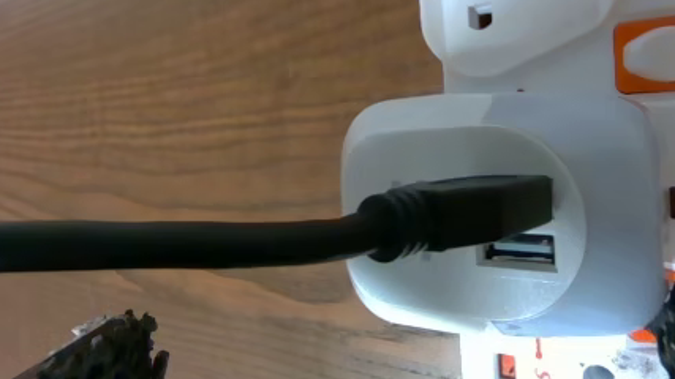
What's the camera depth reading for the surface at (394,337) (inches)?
Close to 7.3 in.
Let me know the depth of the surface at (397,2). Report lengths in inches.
I'd estimate 6.7 in.
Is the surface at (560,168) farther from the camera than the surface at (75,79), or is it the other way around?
Looks like the surface at (75,79).
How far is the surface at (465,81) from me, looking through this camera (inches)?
Close to 5.0 in.
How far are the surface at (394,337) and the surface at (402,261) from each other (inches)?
I get 3.4 in.
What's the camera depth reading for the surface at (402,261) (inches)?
Roughly 4.3 in.
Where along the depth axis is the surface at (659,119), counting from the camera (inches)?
Looks like 4.0 in.
